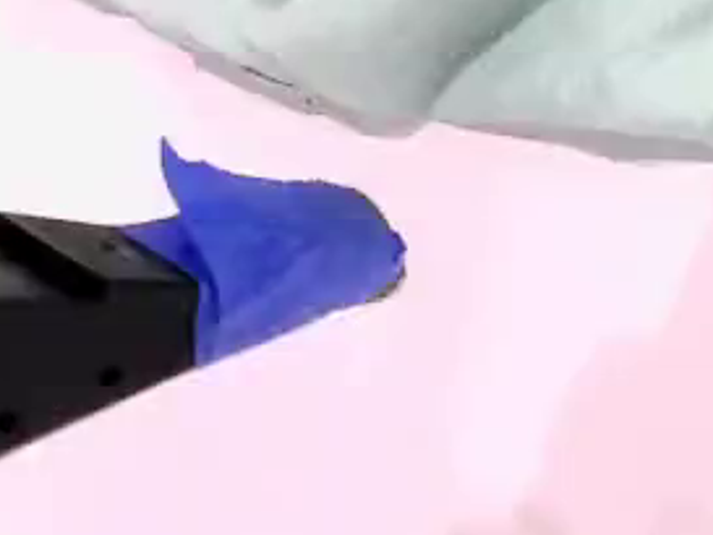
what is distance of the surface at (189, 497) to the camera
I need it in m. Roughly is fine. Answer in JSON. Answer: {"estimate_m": 0.25}
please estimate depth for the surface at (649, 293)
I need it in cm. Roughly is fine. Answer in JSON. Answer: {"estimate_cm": 19}
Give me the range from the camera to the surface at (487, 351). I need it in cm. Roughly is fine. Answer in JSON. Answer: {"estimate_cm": 21}
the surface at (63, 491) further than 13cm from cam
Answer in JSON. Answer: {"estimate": true}
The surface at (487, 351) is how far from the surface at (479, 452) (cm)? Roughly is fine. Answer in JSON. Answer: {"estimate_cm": 2}
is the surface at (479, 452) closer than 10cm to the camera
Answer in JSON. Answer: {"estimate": false}
